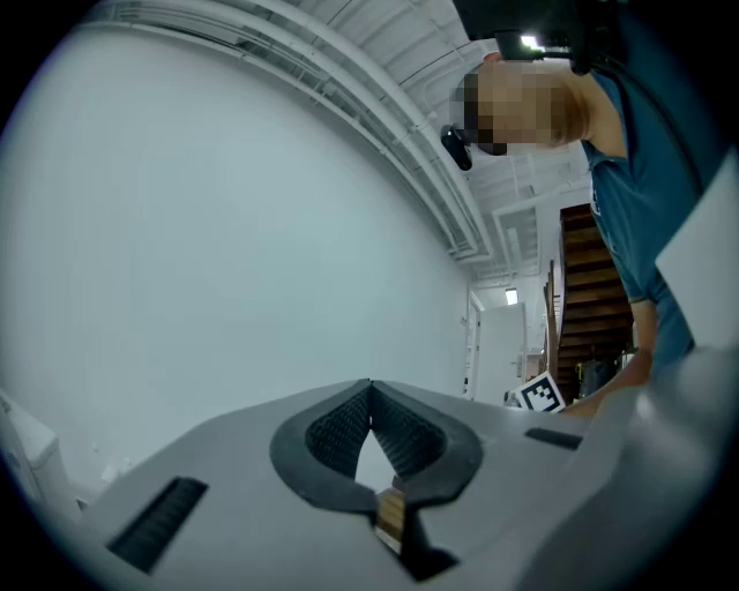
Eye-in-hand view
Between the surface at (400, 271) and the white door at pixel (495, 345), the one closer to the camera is the surface at (400, 271).
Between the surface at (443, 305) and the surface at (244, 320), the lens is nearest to the surface at (244, 320).
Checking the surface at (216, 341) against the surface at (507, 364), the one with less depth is the surface at (216, 341).
